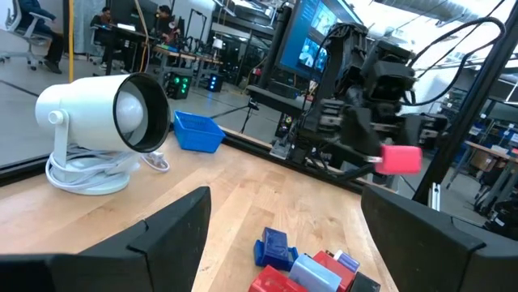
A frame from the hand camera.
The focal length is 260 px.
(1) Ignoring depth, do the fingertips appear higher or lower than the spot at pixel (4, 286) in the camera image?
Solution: higher
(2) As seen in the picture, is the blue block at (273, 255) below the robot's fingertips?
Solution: yes
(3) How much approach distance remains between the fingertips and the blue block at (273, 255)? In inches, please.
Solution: 6.8 in
